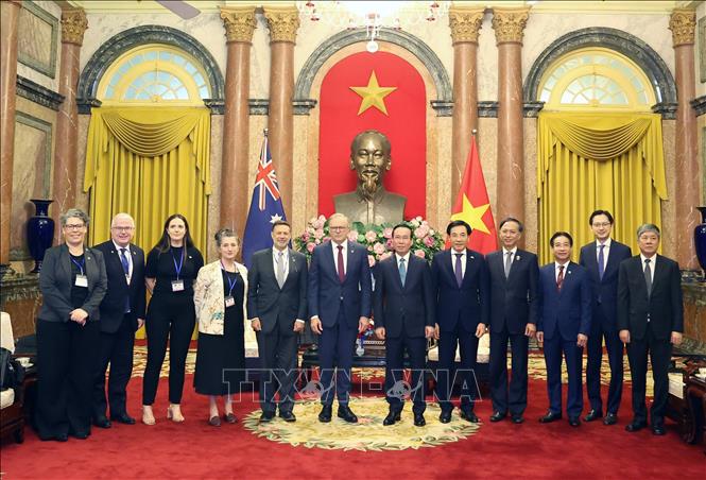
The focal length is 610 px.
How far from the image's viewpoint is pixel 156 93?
8.67m

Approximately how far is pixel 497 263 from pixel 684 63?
18.4 feet

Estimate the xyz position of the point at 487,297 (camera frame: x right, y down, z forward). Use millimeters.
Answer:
(952, 409, 4305)

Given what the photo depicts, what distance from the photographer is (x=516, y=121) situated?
8117 millimetres

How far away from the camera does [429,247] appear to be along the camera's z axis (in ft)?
18.9

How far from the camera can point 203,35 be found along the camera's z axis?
27.9 feet

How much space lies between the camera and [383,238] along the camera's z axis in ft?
18.2

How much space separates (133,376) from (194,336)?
2.60m

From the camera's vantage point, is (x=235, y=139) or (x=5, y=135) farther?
(x=235, y=139)

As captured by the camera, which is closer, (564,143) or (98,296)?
(98,296)

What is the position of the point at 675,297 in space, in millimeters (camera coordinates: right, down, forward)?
(2145, 385, 4051)

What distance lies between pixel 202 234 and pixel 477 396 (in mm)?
4786

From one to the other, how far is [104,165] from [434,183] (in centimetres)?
455

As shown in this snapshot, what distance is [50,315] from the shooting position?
373 centimetres

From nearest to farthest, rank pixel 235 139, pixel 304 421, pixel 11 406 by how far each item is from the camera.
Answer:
pixel 11 406, pixel 304 421, pixel 235 139

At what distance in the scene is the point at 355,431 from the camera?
4.01 meters

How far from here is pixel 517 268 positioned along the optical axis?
4.29 meters

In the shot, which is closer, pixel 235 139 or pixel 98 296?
pixel 98 296

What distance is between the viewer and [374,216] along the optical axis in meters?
7.66

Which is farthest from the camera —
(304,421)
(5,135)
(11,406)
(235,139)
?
(235,139)

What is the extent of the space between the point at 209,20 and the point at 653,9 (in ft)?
19.9

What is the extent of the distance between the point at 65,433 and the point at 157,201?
506 centimetres

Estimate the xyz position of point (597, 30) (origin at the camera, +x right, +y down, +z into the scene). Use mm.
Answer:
(3333, -2862, 8320)
